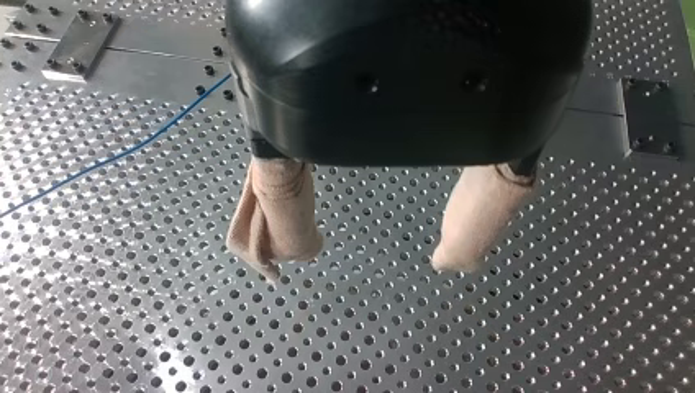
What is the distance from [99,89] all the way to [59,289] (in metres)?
0.232

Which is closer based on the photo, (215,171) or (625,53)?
(215,171)

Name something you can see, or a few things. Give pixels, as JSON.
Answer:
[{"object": "cable", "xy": [104, 162]}]

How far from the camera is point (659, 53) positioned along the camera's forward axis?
57.9 cm

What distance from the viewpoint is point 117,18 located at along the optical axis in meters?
0.600

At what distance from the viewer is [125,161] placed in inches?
19.75

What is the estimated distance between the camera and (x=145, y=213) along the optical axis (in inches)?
18.61

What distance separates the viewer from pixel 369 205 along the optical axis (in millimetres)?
479

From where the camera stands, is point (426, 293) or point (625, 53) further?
point (625, 53)

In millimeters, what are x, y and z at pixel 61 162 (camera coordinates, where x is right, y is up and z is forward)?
(-291, 49, 500)

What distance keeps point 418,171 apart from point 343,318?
16.8 centimetres

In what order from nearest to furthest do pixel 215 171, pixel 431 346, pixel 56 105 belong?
1. pixel 431 346
2. pixel 215 171
3. pixel 56 105

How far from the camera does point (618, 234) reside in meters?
0.463

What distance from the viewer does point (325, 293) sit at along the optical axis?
0.434 meters

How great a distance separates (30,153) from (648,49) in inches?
26.99

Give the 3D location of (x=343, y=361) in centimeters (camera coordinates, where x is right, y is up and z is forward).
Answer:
(-0.8, -12.3, 41.0)

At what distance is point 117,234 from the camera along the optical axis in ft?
1.513

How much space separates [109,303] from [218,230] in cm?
11.0
